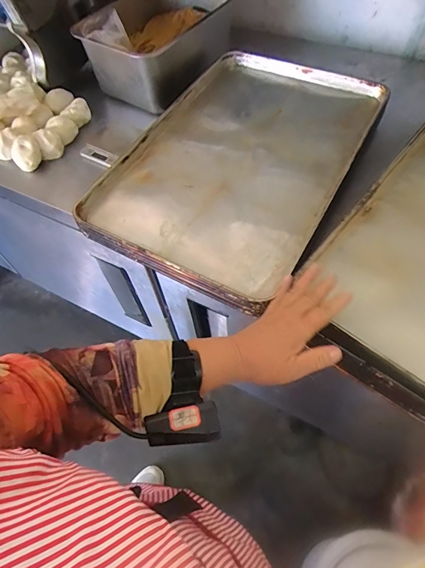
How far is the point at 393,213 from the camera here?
547 mm

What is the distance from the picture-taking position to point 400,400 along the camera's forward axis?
0.424m

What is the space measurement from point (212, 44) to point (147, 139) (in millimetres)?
369

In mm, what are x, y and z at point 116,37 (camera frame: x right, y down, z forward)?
(-194, -498, 755)

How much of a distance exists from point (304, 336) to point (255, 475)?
0.980 meters

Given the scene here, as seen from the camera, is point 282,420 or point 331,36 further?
point 282,420

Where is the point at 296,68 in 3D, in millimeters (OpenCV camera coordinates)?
(197, -504, 872)

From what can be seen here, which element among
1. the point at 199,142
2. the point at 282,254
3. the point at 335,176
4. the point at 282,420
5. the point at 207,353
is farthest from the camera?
the point at 282,420

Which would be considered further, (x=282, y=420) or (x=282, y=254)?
(x=282, y=420)

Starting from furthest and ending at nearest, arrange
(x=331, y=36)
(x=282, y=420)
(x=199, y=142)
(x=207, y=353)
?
(x=282, y=420)
(x=331, y=36)
(x=199, y=142)
(x=207, y=353)

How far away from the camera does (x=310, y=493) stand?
1124mm

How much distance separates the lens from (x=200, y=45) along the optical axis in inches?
34.99

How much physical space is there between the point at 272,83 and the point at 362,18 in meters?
0.358

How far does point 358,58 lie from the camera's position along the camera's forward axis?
0.956m

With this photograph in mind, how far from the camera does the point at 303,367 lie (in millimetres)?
382

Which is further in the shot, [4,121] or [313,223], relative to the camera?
[4,121]

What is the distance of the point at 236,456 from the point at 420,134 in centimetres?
105.5

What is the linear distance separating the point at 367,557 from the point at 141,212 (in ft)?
2.734

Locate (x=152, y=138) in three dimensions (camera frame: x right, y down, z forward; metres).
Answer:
(-0.126, -0.306, 0.783)

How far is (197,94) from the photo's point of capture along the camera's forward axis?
86.7 centimetres

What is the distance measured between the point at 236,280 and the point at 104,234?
0.238 meters

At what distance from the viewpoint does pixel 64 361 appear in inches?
13.74

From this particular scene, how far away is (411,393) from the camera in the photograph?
1.331 ft
